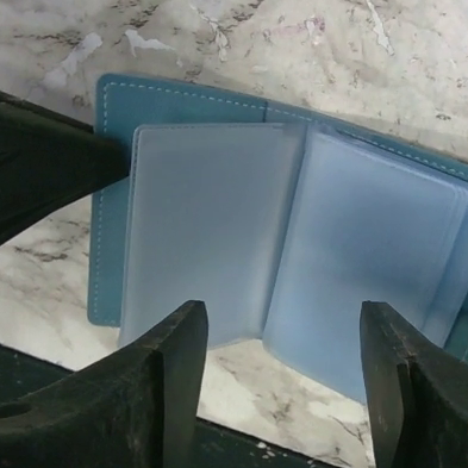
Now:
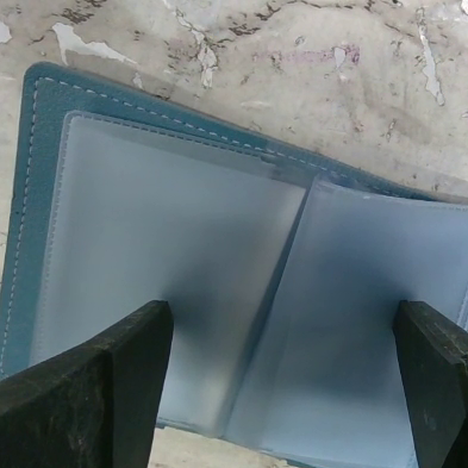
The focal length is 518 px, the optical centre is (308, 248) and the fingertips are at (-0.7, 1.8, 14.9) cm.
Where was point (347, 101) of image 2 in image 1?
[320, 60]
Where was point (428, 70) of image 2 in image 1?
[377, 28]
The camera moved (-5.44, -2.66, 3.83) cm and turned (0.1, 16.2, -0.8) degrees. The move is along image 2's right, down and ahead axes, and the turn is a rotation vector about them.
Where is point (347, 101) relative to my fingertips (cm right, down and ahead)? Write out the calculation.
In image 1: (320, 60)
Lens distortion: small
Corrected for the turn = (320, 60) rotated by (-0.1, -16.2, 0.8) degrees = (173, 54)
Shift in x = 173 - 347 = -174 px
Pixels from centre = 173 - 308 = -135 px
Depth = (focal length * move right - pixels from centre * move ahead) / shift = (518 * (-5.44) - (-135) * 3.83) / (-174) = (-2817.92 - (-517.05)) / (-174) = -2300.87 / (-174) = 13.2 cm
Right of the camera = (x - centre x) * depth / focal length = (347 - 308) * 13.2 / 518 = 1.0 cm
Down from the camera = (y - centre y) * depth / focal length = (101 - 248) * 13.2 / 518 = -3.7 cm
Offset = (right, down, depth) - fingertips = (1.0, -3.7, 13.2) - (-0.7, 1.8, 14.9) = (1.7, -5.5, -1.7) cm
Is that point where the fingertips would close? no
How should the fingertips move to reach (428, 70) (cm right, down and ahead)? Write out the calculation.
In image 1: (377, 28)
Lens distortion: small
Corrected for the turn = (377, 28) rotated by (-0.1, -16.2, 0.8) degrees = (233, 29)
Shift in x = 233 - 428 = -195 px
Pixels from centre = 233 - 308 = -75 px
Depth = (focal length * move right - pixels from centre * move ahead) / shift = (518 * (-5.44) - (-75) * 3.83) / (-195) = (-2817.92 - (-287.25)) / (-195) = -2530.67 / (-195) = 13.0 cm
Right of the camera = (x - centre x) * depth / focal length = (428 - 308) * 13.0 / 518 = 3.0 cm
Down from the camera = (y - centre y) * depth / focal length = (70 - 248) * 13.0 / 518 = -4.5 cm
Offset = (right, down, depth) - fingertips = (3.0, -4.5, 13.0) - (-0.7, 1.8, 14.9) = (3.7, -6.3, -1.9) cm
Is that point where the fingertips would close? no
